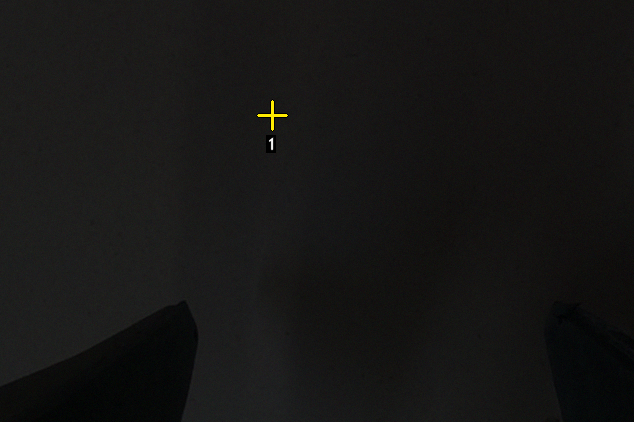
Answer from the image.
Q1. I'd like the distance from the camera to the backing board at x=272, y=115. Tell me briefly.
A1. 168 mm from the camera.

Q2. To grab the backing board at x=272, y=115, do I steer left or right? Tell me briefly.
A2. left

